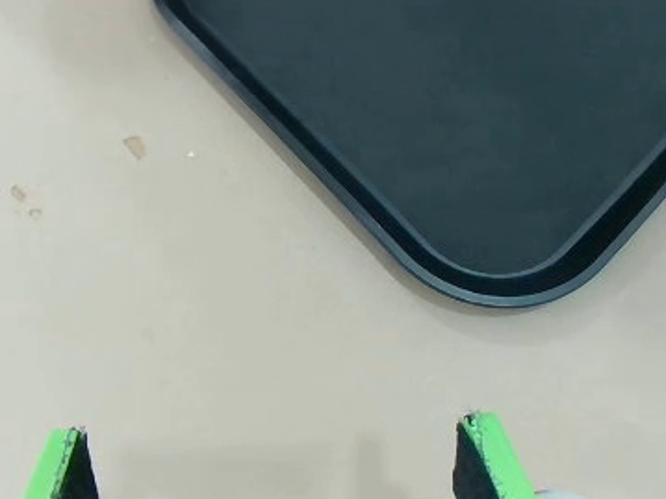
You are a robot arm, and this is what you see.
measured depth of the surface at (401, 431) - 25 cm
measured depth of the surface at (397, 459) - 25 cm
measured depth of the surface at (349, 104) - 28 cm
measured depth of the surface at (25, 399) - 26 cm
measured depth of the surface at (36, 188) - 28 cm
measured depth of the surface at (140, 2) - 30 cm
